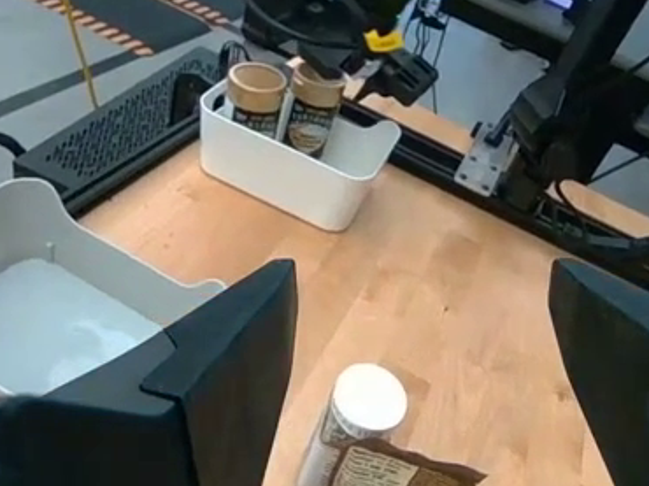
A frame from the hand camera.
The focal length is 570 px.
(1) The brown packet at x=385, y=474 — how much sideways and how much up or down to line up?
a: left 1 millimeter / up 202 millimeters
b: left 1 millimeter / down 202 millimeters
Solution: b: left 1 millimeter / down 202 millimeters
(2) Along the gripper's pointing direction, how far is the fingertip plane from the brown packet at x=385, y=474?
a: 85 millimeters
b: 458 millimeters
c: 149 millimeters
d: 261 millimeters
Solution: c: 149 millimeters
